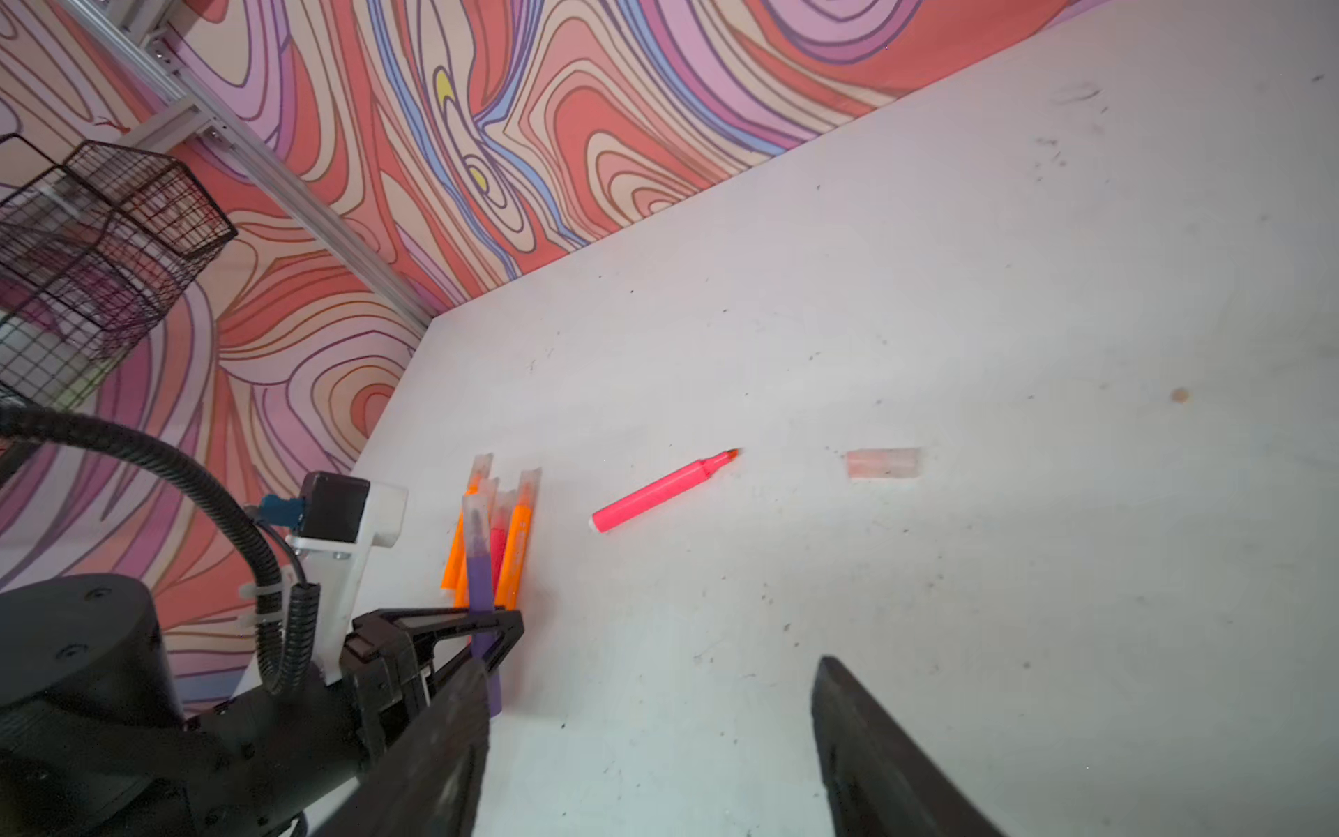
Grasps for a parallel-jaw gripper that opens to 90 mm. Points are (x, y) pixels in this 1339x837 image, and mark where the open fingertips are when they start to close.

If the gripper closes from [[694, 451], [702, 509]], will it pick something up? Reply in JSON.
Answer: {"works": true}

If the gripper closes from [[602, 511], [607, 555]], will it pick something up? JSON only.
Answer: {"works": false, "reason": "off_balance"}

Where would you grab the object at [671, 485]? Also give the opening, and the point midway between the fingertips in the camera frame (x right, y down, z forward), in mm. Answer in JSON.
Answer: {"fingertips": [[663, 461], [688, 519]], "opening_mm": 56, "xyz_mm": [24, 50, 346]}

